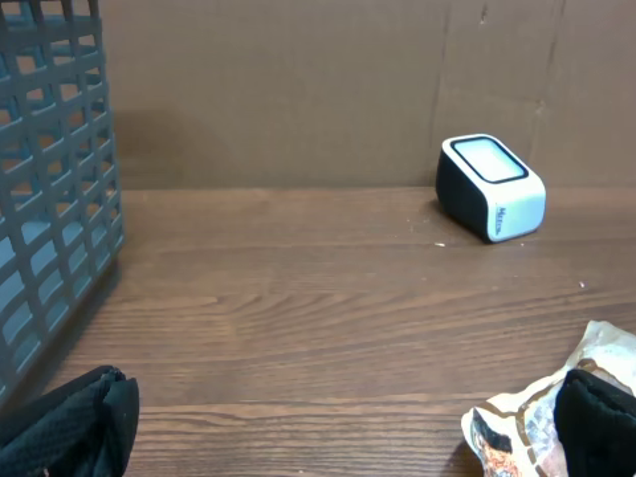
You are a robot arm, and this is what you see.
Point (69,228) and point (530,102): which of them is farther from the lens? Point (530,102).
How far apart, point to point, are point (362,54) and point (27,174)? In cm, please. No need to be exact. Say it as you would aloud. Forty-two centimetres.
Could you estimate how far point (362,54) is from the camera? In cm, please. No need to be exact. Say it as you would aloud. Fifty-five centimetres.
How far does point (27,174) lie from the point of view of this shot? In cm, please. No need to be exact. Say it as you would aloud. Twenty-six centimetres.
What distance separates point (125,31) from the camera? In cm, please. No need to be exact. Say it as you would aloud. Fifty-four centimetres.
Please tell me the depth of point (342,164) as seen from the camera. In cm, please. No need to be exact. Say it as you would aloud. Sixty-two centimetres.
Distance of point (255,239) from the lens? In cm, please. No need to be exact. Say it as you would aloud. Fifty centimetres.
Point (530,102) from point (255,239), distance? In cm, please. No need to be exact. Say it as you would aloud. Forty-one centimetres.
